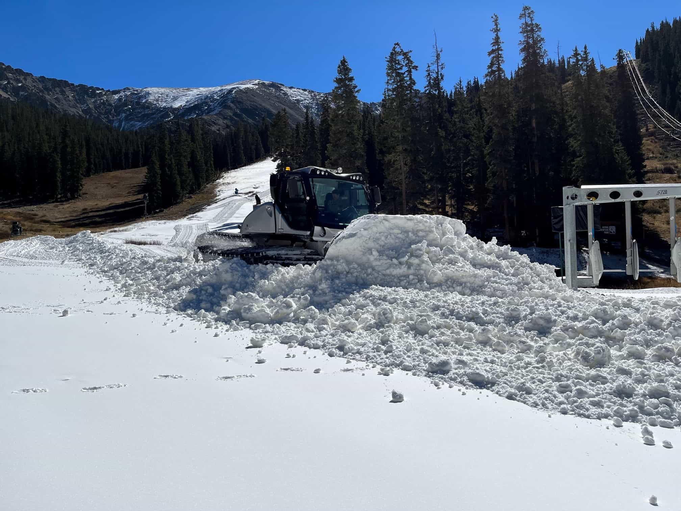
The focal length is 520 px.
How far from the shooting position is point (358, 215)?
43.8 feet

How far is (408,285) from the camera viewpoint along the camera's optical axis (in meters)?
8.28

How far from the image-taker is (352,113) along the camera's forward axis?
4191cm

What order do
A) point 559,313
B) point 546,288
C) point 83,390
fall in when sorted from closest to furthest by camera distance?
1. point 83,390
2. point 559,313
3. point 546,288

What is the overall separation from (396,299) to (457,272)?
138 centimetres

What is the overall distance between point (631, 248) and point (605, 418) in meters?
4.50

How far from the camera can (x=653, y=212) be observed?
3703 cm

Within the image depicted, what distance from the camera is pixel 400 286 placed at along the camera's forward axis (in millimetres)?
8312

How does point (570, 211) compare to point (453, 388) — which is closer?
point (453, 388)

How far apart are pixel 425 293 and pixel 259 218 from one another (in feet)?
24.3

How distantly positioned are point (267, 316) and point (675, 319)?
5.03 meters

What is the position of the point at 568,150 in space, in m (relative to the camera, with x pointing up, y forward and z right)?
(8.31, 41.00, 18.02)

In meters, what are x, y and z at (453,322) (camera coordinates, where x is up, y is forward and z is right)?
(-0.80, 6.25, 1.36)

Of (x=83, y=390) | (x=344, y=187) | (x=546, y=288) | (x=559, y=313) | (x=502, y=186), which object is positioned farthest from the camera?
(x=502, y=186)

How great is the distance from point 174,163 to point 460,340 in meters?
80.3

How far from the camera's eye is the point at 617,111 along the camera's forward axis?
47844 mm

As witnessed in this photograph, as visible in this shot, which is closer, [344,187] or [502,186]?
[344,187]

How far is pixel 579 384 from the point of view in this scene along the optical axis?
4.46m

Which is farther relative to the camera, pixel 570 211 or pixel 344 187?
pixel 344 187

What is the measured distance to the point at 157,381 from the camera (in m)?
4.93

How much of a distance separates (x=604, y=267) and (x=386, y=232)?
25969 mm

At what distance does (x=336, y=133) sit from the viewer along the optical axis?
4234 centimetres

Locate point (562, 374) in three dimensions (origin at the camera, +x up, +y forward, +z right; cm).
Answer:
(-107, 463, 198)
